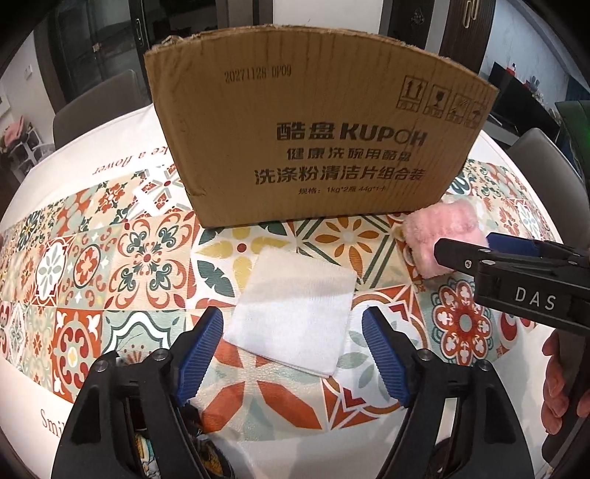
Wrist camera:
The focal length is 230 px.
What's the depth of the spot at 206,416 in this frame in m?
0.115

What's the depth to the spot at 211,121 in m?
0.103

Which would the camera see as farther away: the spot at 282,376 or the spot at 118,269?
spot at 118,269

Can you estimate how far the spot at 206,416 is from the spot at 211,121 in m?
0.183

